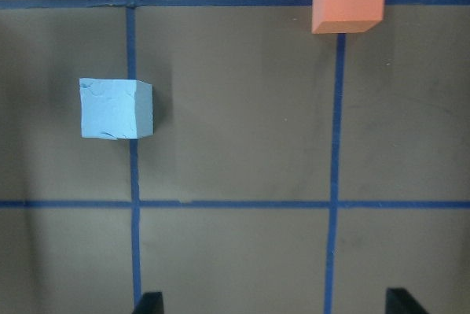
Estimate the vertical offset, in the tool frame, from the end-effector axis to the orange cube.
up: 19.2 cm

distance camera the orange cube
about 35.6 cm

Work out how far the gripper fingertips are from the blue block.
about 28.5 cm

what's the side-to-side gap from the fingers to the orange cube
right: 8.9 cm

